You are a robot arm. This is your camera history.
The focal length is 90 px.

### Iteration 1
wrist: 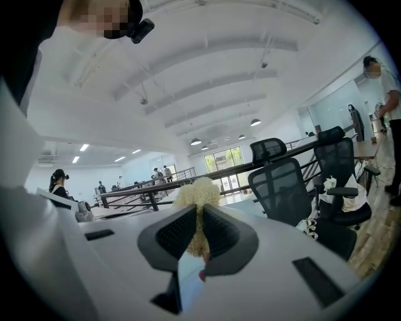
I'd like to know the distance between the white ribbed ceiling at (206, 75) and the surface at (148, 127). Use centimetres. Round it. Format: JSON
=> {"value_cm": 303}
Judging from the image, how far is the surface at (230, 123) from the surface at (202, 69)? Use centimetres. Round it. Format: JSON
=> {"value_cm": 417}
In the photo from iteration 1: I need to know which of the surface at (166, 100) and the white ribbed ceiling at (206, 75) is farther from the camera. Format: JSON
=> {"value": "surface at (166, 100)"}
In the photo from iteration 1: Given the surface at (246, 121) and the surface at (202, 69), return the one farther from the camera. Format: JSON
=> {"value": "surface at (246, 121)"}

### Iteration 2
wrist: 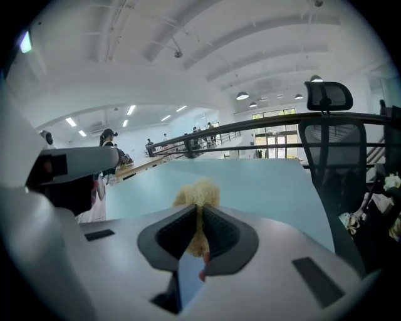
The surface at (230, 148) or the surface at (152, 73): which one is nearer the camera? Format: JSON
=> {"value": "surface at (230, 148)"}
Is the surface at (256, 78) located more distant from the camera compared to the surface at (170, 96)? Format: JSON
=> {"value": true}
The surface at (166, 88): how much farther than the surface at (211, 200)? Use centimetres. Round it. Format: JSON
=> {"value_cm": 243}

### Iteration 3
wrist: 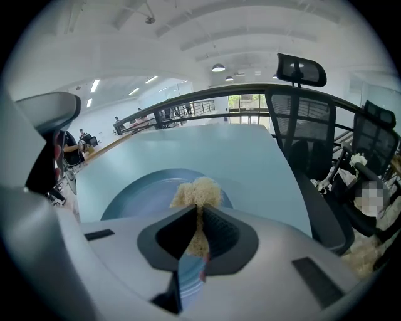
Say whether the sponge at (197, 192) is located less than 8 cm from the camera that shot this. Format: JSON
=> {"value": false}
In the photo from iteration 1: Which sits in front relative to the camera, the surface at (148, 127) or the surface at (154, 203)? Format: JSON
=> {"value": "surface at (154, 203)"}
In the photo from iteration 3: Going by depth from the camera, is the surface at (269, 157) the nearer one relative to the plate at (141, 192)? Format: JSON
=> {"value": false}
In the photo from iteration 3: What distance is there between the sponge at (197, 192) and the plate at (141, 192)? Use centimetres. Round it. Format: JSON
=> {"value_cm": 18}
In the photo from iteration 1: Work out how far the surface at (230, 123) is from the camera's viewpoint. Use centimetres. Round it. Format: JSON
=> {"value_cm": 586}
